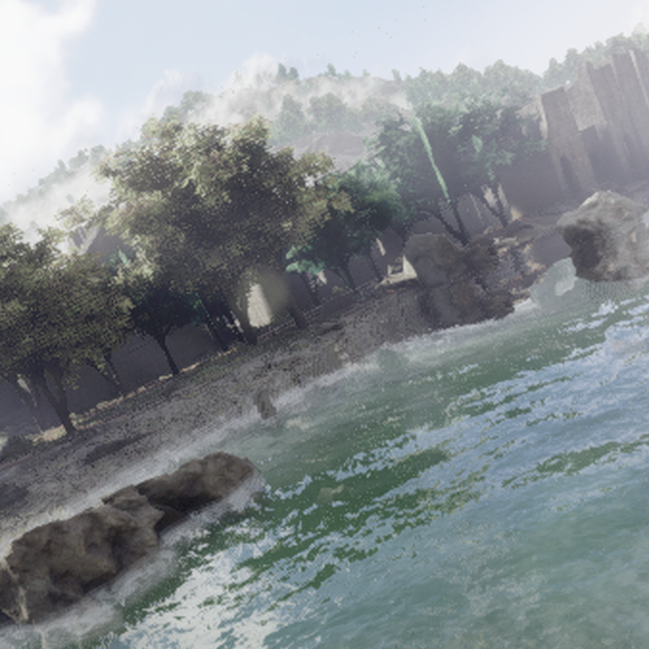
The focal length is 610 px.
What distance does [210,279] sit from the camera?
36530 millimetres

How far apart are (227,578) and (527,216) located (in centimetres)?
5353

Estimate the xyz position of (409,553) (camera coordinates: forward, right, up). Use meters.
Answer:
(9.50, 1.35, -3.62)

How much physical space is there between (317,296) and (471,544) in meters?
43.9

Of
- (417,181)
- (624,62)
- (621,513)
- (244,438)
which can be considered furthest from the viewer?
(624,62)

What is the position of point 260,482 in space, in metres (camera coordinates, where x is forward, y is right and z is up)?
(12.63, -1.32, -3.30)

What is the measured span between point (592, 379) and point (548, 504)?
5947mm

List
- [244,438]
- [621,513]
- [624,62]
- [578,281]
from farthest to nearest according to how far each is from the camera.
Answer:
1. [624,62]
2. [578,281]
3. [244,438]
4. [621,513]

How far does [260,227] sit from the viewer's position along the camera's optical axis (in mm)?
31806

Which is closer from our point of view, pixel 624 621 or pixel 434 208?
pixel 624 621

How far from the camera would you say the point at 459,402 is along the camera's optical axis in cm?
1662

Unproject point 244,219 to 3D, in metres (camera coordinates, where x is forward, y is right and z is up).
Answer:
(31.58, -4.02, 5.27)

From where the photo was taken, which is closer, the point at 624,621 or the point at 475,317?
the point at 624,621

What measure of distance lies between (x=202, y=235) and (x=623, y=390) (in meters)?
23.5

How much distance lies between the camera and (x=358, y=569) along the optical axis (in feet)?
31.5

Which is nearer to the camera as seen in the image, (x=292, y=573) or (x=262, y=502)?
(x=292, y=573)

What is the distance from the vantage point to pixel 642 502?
8655mm

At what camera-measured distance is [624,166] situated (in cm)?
6337

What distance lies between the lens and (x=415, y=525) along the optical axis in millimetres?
9989

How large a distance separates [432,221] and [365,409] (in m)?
51.3

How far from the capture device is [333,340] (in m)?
28.9

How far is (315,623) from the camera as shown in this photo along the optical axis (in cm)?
841

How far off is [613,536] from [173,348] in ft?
133
